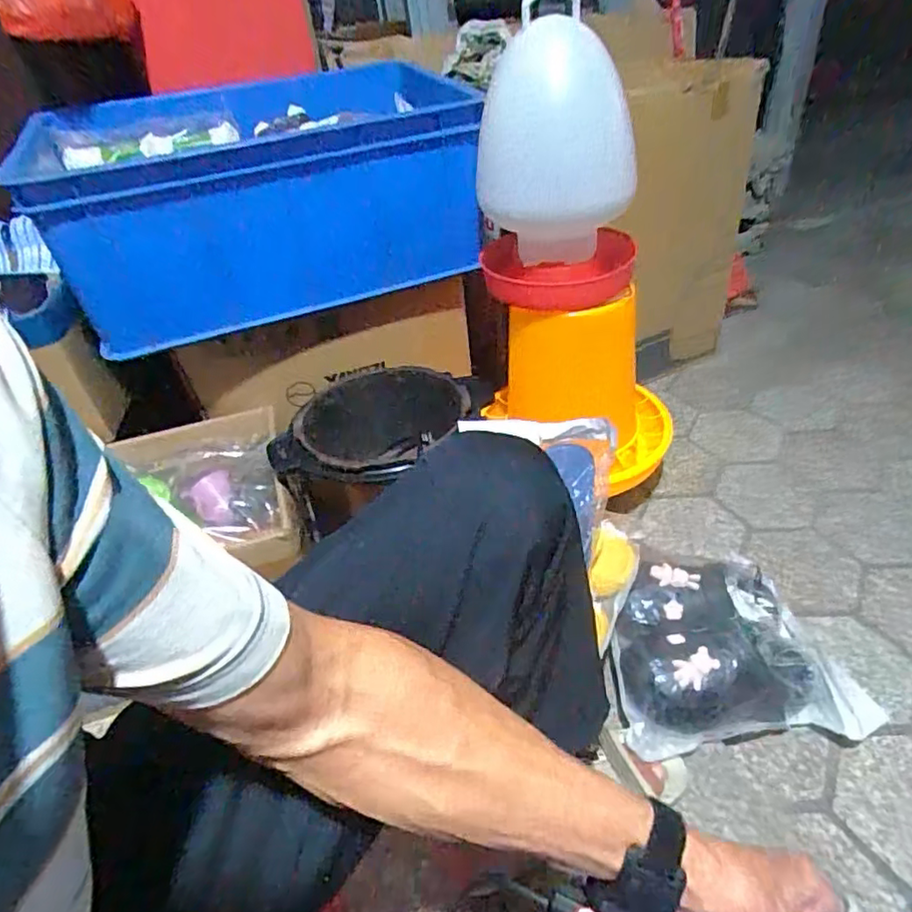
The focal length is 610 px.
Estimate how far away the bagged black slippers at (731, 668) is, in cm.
77.1
